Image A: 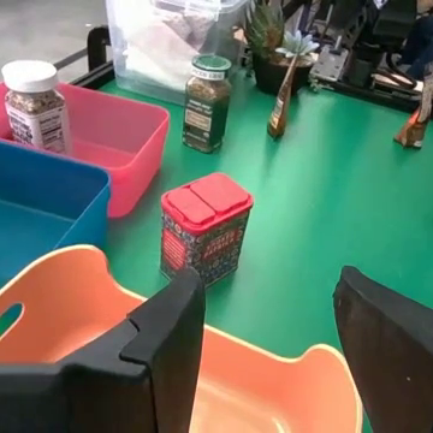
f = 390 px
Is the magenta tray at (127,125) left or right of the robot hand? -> My answer: left.
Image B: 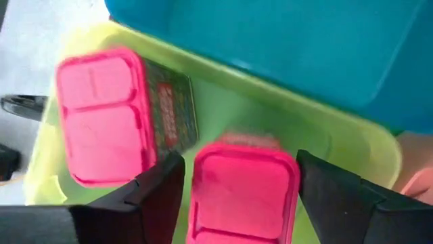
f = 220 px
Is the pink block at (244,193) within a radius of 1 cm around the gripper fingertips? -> No
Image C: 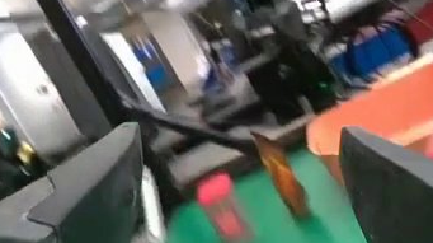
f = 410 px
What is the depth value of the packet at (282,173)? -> About 52.9 cm.
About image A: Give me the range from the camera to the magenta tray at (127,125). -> 47.0 cm or so.
